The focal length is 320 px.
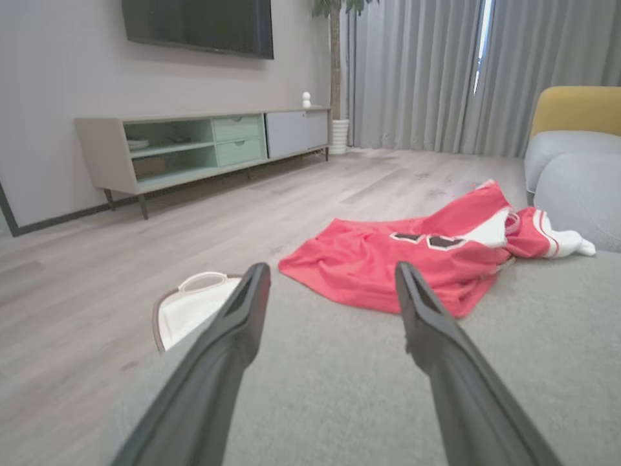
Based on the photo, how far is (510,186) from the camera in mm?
2127

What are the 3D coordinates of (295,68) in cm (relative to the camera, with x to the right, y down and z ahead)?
(-13.8, -153.2, 302.1)

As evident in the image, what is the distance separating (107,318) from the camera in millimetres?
949

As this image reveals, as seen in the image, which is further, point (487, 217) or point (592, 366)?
point (487, 217)

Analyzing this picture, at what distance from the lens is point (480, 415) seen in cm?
5.5

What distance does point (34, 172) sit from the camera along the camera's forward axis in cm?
156.3

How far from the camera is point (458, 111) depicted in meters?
3.326

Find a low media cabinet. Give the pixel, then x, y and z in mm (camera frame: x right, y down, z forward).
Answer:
(202, 145), at (-630, -512, 1911)

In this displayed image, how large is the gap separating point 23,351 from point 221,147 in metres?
1.472

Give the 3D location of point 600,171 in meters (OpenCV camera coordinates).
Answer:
(0.891, -0.191, 0.901)

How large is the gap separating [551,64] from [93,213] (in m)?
3.869

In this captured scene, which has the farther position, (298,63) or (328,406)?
(298,63)

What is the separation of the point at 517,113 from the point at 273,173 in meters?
2.502

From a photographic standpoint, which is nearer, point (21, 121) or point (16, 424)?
point (16, 424)

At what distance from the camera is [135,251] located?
136.6 cm

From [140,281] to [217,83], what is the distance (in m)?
1.736

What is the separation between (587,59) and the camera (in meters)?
2.633

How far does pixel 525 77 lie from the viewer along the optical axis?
2.923 m
